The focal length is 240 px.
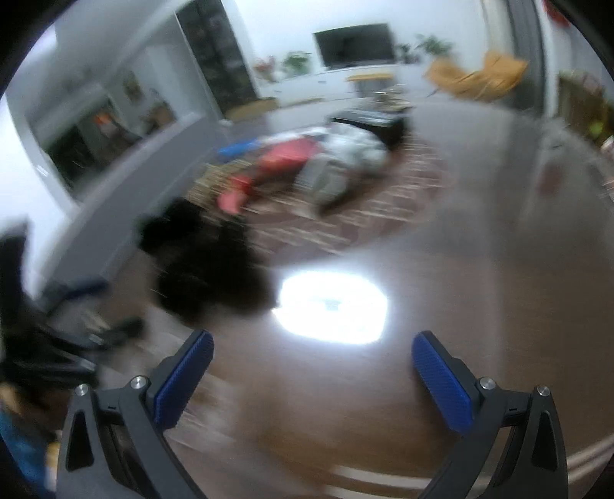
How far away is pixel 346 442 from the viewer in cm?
9.3

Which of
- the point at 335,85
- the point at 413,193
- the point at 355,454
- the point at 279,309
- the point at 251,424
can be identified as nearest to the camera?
the point at 355,454

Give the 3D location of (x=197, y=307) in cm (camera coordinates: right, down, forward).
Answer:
(-9.2, 3.6, 17.7)

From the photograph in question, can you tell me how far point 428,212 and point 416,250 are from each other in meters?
0.043

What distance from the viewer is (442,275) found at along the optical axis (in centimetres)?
13.6

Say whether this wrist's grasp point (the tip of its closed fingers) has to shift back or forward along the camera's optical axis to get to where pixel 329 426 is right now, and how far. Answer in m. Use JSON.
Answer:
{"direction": "back", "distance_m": 0.028}

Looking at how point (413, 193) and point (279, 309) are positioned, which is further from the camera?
point (413, 193)

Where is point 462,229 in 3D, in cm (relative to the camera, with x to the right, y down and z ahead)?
(11.7, -2.6, 15.2)

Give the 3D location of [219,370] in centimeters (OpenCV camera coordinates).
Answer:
(-5.8, 7.0, 13.6)

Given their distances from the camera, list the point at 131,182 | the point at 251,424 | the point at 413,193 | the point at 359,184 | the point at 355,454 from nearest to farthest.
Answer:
the point at 355,454 < the point at 251,424 < the point at 413,193 < the point at 359,184 < the point at 131,182

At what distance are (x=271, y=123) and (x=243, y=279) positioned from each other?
480 mm

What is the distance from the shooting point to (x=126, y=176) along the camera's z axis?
0.279m

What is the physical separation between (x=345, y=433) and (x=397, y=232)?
13.9cm

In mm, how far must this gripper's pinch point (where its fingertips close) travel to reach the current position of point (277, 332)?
28

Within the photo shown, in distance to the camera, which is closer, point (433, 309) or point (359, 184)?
point (433, 309)

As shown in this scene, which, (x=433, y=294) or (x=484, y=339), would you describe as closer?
(x=484, y=339)

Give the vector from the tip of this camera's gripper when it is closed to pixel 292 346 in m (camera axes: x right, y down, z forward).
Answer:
(-0.011, 0.014, 0.008)

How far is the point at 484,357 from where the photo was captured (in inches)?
3.76

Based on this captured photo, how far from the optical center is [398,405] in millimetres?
98

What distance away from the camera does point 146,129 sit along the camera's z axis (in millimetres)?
3323

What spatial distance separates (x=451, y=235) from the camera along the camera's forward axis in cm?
15.2

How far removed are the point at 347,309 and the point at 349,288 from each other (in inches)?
0.60

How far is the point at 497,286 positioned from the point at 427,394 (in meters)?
0.082

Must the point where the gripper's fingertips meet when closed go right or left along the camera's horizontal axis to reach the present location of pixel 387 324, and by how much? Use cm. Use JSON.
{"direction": "right", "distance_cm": 4.4}

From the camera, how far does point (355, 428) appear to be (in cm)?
9.7

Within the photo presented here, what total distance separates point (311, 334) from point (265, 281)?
5.7 centimetres

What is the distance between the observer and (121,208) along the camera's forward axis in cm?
28.4
